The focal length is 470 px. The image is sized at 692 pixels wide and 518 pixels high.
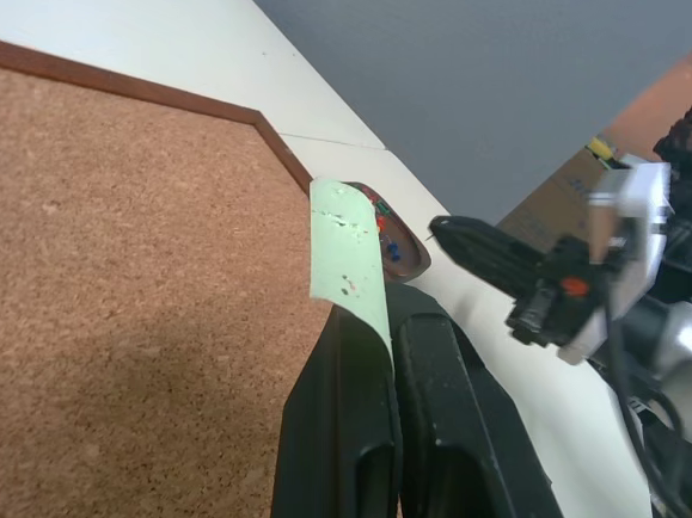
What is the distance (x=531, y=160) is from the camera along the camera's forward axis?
64.0 cm

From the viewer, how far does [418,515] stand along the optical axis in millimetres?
61

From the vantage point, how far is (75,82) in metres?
0.214

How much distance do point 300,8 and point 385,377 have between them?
2.447 feet

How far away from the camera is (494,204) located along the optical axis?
0.669 metres

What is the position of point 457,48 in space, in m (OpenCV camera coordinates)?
(0.149, -0.283, 0.632)

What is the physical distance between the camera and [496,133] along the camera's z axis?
2.114 ft

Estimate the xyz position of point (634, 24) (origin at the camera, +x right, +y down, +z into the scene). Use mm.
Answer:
(345, -282, 562)

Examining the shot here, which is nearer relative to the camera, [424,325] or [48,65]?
[424,325]

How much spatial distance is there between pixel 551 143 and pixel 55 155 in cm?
60.3

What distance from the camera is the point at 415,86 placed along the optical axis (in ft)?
2.173

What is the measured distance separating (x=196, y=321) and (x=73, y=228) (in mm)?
52

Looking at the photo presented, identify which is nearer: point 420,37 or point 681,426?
point 681,426

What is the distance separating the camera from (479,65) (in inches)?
24.69

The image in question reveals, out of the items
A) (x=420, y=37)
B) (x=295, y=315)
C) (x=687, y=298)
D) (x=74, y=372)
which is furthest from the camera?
(x=420, y=37)

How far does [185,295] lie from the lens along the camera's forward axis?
17.0 cm

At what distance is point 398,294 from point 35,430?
0.094 meters

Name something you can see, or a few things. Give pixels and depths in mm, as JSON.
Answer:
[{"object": "green note", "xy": [348, 257], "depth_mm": 77}]
